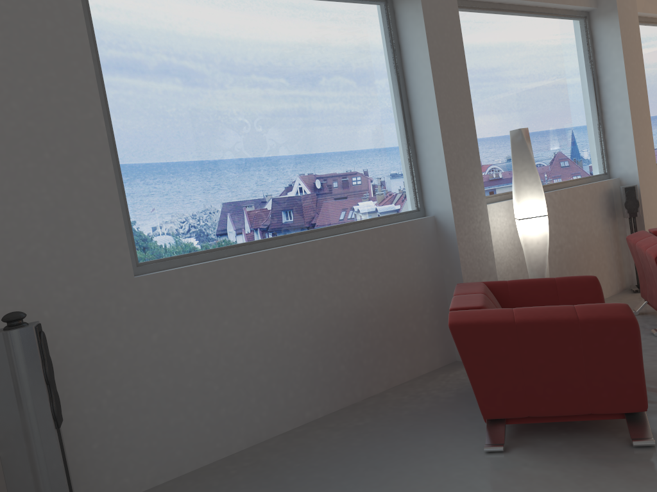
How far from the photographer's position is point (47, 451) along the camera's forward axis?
2.55m

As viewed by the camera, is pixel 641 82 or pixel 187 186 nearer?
pixel 187 186

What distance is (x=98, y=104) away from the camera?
10.3 feet

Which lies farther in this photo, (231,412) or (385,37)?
(385,37)

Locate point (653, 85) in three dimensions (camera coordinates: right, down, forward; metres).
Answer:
(3.91, -1.93, 6.84)

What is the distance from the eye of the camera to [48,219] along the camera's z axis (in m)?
2.99

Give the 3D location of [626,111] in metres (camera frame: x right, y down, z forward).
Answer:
(3.11, -1.40, 5.93)

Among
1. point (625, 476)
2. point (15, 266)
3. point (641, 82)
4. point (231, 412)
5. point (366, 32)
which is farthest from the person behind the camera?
point (641, 82)

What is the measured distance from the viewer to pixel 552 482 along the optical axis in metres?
2.62

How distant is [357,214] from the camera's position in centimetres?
429

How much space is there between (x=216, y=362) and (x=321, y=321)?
2.62 ft

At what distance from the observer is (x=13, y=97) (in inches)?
115

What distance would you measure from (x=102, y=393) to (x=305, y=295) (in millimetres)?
1391

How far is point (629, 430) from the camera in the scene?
9.35 ft

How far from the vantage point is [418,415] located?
365 centimetres

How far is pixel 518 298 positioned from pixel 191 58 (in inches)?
104

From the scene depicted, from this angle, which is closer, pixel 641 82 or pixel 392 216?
pixel 392 216

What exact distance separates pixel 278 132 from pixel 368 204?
0.91 meters

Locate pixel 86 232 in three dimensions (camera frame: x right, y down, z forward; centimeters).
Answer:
(-132, -8, 310)

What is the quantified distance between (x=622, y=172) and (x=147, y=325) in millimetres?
5192

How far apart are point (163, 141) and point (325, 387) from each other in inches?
76.6

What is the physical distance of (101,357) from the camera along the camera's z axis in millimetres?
3117

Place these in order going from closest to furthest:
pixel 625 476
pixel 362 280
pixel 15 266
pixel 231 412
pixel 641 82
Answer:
pixel 625 476 < pixel 15 266 < pixel 231 412 < pixel 362 280 < pixel 641 82
